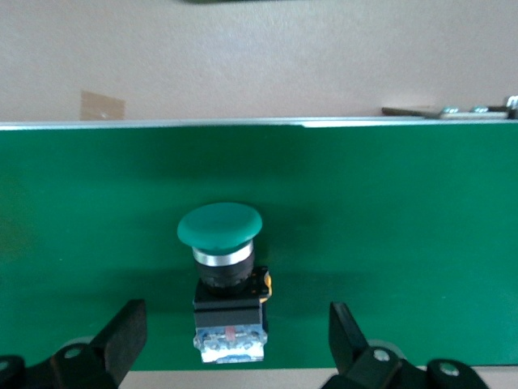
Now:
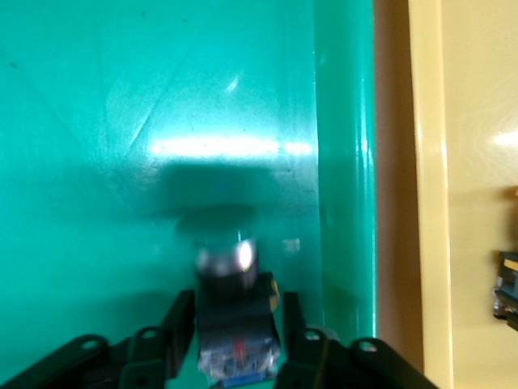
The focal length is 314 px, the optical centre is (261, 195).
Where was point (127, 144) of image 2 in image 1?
out of view
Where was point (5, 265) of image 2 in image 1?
out of view
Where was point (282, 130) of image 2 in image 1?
out of view
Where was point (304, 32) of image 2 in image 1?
out of view
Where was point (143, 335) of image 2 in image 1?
on the gripper
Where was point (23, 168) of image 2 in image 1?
out of view
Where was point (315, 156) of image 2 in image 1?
out of view
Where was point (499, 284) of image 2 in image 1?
out of view
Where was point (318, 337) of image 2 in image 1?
on the gripper
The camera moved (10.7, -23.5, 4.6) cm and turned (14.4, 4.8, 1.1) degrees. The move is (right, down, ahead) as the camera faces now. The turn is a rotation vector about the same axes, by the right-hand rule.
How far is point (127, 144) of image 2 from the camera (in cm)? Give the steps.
In image 1: out of view, so can't triangulate
Estimated depth ≈ 15.8 cm
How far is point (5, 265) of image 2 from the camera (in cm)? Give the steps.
In image 1: out of view, so can't triangulate
Estimated depth ≈ 15.7 cm
